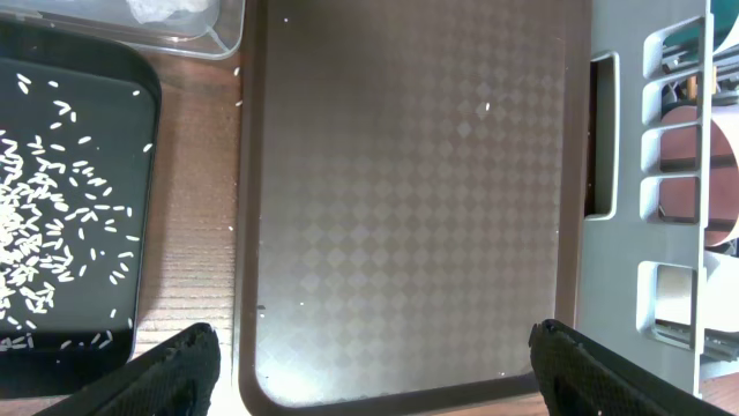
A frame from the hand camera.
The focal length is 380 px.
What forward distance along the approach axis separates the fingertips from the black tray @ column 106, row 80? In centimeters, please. Something like 16.7 centimetres.
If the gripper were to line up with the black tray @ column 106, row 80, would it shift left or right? Left.
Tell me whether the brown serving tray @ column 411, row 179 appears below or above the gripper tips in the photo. In the photo, the brown serving tray @ column 411, row 179 is above the gripper tips.
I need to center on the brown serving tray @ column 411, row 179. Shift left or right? Going by the photo, right.
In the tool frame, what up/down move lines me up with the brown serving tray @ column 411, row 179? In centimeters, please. Move the gripper 3.9 centimetres down.
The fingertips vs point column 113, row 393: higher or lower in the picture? The fingertips are higher in the picture.
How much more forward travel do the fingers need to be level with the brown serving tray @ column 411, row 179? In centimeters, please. About 20.9 centimetres along the axis.
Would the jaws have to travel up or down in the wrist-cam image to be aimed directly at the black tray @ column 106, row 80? Up from the camera's view.
